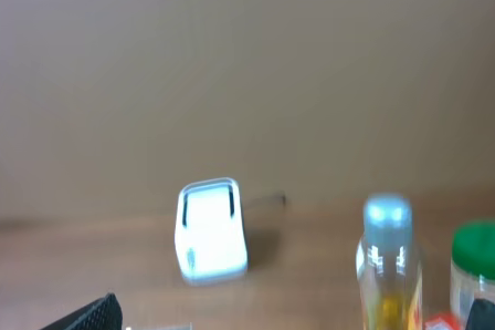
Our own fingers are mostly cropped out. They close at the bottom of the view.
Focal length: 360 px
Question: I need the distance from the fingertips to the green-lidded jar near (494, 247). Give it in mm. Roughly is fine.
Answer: 264 millimetres.

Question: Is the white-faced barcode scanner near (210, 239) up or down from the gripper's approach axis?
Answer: Down.

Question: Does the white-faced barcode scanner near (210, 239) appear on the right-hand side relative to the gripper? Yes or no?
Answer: No.

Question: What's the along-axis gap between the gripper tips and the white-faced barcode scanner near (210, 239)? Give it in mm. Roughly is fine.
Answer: 311 millimetres.

